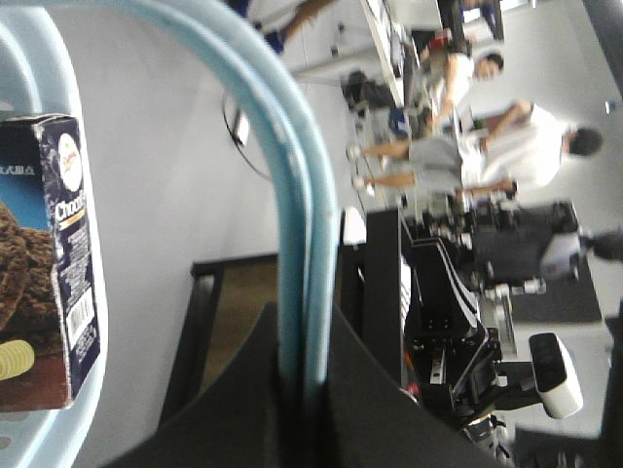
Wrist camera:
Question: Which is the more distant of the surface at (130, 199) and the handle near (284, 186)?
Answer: surface at (130, 199)

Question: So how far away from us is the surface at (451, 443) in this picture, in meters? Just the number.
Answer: 0.060

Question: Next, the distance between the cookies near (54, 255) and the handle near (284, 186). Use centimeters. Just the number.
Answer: 16.6

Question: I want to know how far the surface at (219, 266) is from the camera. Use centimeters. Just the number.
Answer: 155.1

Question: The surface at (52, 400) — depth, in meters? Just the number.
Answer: 0.221

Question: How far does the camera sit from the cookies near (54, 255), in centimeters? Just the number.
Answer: 21.1

